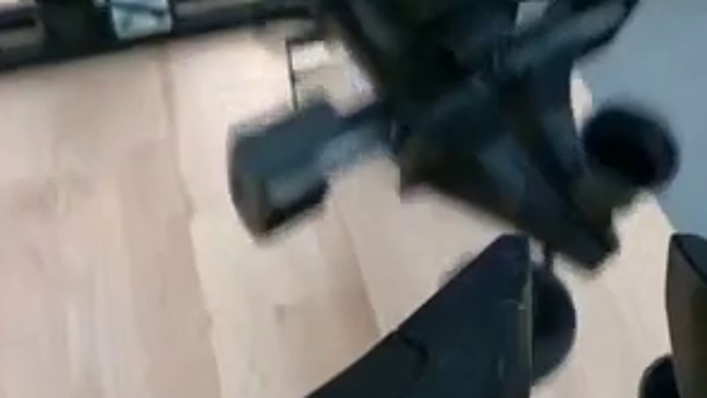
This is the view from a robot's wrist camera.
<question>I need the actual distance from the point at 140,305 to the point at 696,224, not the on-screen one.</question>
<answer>134.1cm</answer>
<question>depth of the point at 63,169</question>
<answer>71.4cm</answer>
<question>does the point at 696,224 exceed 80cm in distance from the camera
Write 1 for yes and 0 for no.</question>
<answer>1</answer>
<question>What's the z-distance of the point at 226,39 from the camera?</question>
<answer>79.5cm</answer>
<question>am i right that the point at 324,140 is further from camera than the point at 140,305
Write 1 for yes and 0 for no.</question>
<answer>0</answer>
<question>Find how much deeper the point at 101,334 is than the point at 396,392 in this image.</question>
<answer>55.9cm</answer>
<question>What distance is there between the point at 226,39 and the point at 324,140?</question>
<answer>56.2cm</answer>
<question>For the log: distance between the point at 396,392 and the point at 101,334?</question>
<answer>59.3cm</answer>
